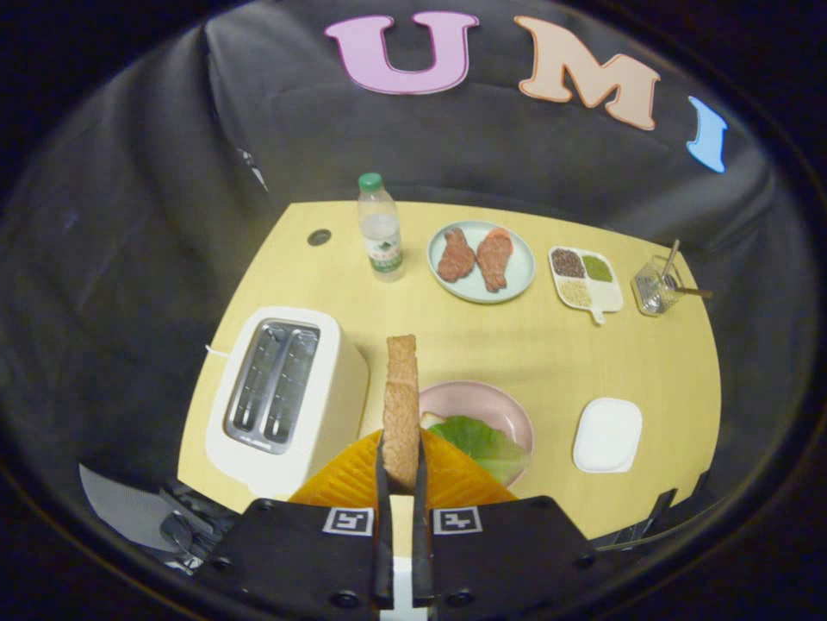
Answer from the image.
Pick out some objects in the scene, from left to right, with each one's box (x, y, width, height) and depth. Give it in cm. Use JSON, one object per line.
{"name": "white toaster", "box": [205, 306, 164, 193], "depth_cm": 20.6}
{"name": "clear plastic bottle", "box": [358, 172, 46, 110], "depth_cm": 39.2}
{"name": "pink plate", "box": [420, 380, 114, 76], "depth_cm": 37.7}
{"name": "light blue plate", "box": [427, 221, 108, 83], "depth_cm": 50.2}
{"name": "green lettuce leaf", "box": [429, 416, 102, 69], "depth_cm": 33.1}
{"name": "raw meat piece", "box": [437, 228, 39, 55], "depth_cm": 50.9}
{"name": "raw meat piece", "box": [476, 228, 37, 64], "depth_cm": 51.0}
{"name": "white divided spice dish", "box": [549, 246, 75, 79], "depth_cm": 47.5}
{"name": "white divided spice dish", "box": [573, 398, 70, 75], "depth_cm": 32.5}

